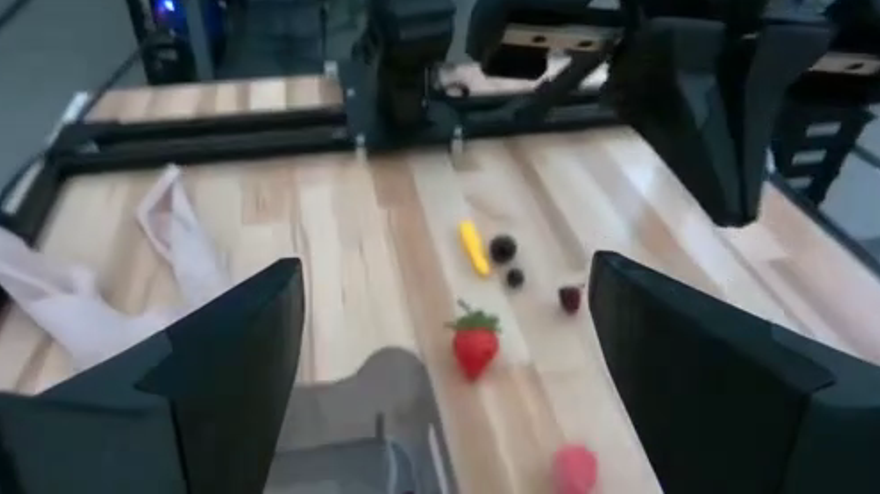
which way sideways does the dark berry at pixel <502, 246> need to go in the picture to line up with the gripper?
left
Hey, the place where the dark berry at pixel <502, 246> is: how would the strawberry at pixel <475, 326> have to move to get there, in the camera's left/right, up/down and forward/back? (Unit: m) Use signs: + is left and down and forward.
[-0.036, -0.046, 0.089]
